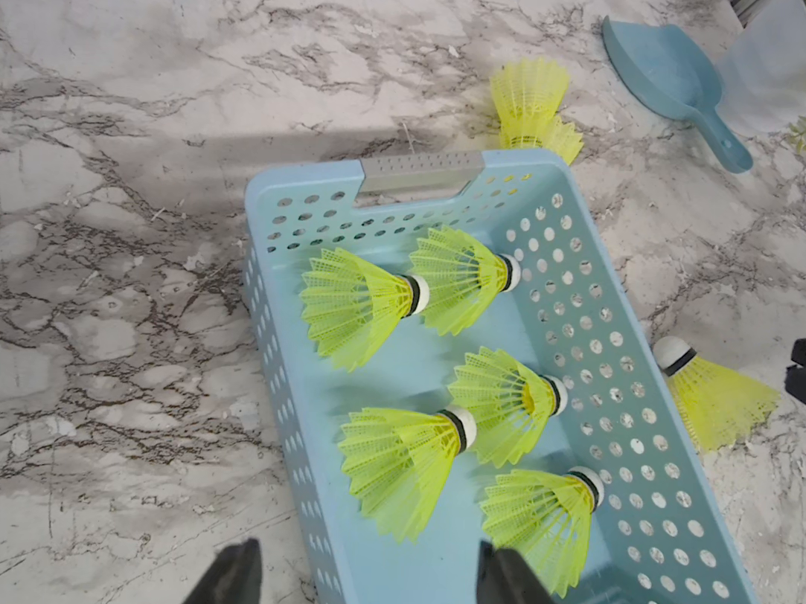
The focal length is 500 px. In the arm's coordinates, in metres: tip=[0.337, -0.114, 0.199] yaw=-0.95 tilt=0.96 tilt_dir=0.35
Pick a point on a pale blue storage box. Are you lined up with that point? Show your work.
Pale blue storage box: at (609, 384)
Spot straight below the gripper: (233, 547)
Gap right in the picture ≈ 0.208 m
Gap up in the picture ≈ 0.083 m
Picture right, in the arm's axes = (cos(yaw), sin(yaw)) = (cos(-0.95), sin(-0.95)) = (0.582, -0.813)
Picture up, in the arm's axes = (-sin(yaw), cos(yaw)) = (0.813, 0.582)
Move = gap right × picture right + gap up × picture up = 0.208 × (0.582, -0.813) + 0.083 × (0.813, 0.582) = (0.189, -0.121) m
Target = tip + move = (0.337, -0.114) + (0.189, -0.121) = (0.526, -0.235) m
Distance to move = √(0.189² + (-0.121)²) = 0.224 m
Lined up (within 0.02 m)? 0.224 ≥ 0.02, so no
